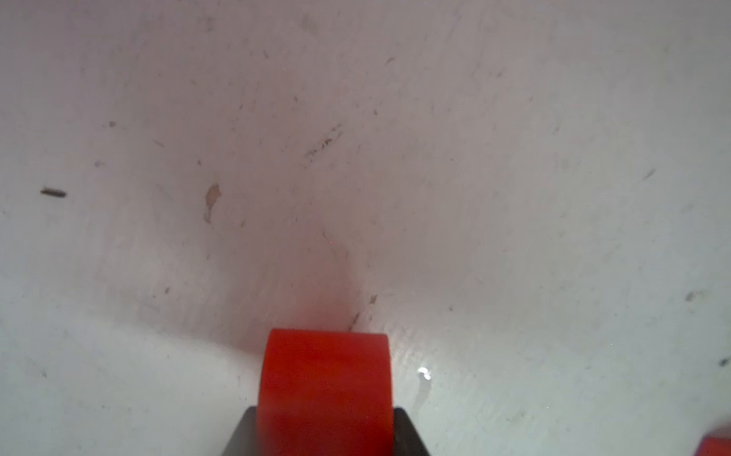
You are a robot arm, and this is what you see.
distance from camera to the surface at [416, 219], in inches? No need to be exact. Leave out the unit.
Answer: 4
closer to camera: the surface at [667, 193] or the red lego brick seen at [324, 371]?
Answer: red lego brick seen at [324, 371]
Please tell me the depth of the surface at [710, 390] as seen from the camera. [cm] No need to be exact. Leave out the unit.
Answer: 14
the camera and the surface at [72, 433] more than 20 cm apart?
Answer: No.
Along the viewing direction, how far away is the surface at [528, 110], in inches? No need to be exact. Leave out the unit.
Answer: 4
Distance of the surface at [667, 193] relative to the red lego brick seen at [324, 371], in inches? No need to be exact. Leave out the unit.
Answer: 4
